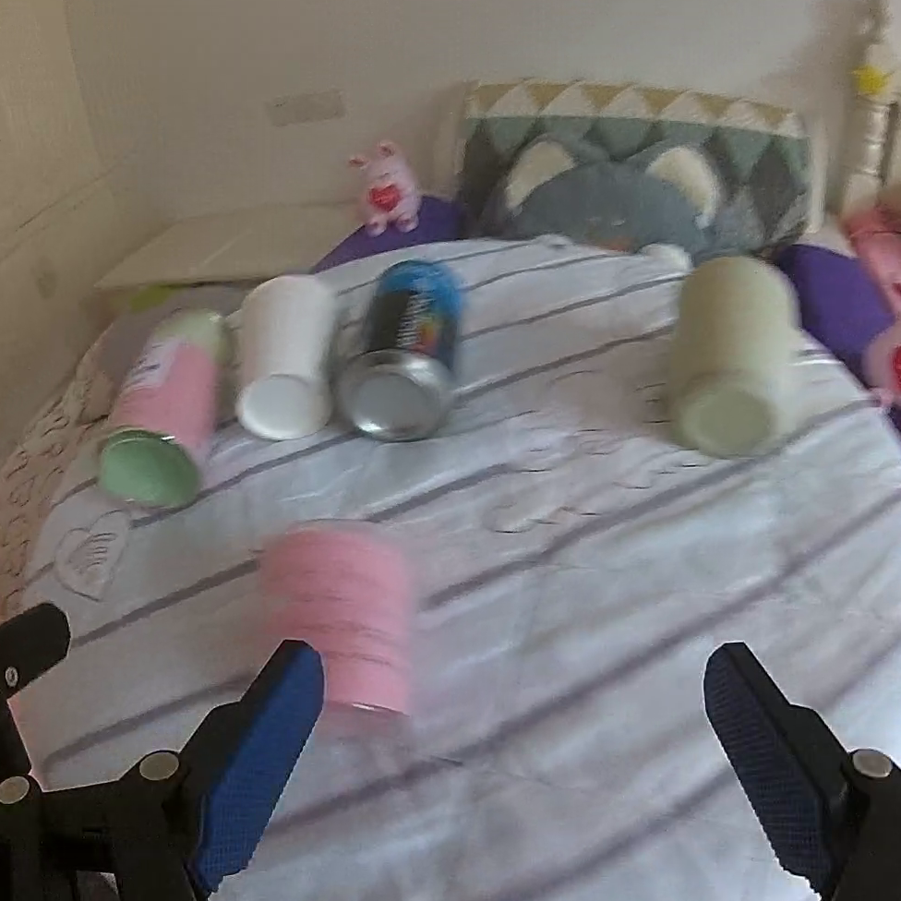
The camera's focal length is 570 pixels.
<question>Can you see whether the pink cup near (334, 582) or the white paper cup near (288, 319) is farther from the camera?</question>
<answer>white paper cup</answer>
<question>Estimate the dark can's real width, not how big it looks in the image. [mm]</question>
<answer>51</answer>
